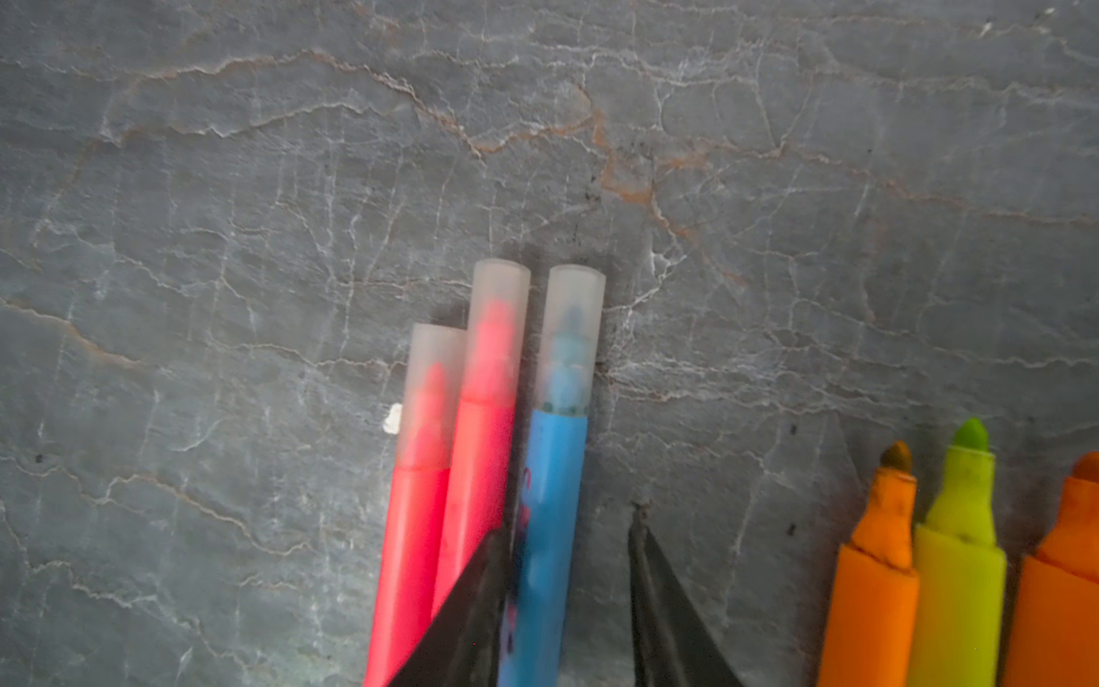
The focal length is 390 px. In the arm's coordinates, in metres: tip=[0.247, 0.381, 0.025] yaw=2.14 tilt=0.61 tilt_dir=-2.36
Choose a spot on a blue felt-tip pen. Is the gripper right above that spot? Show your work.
Blue felt-tip pen: at (550, 477)
Going straight down, the gripper lands at: (559, 549)
Offset right in the image ≈ -0.002 m
Offset up in the image ≈ 0.015 m
Image right, in the arm's axes = (cos(yaw), sin(yaw)) = (cos(2.14), sin(2.14)) = (-0.539, 0.842)
Image up, in the arm's axes = (-sin(yaw), cos(yaw)) = (-0.842, -0.539)
Move = offset right × image right + offset up × image up = -0.002 × (-0.539, 0.842) + 0.015 × (-0.842, -0.539) = (-0.012, -0.010) m
New position = tip + move = (0.247, 0.381) + (-0.012, -0.010) = (0.235, 0.371) m
Length of the move = √((-0.012)² + (-0.010)²) = 0.016 m
Lined up (within 0.02 m)? 0.016 < 0.02, so yes
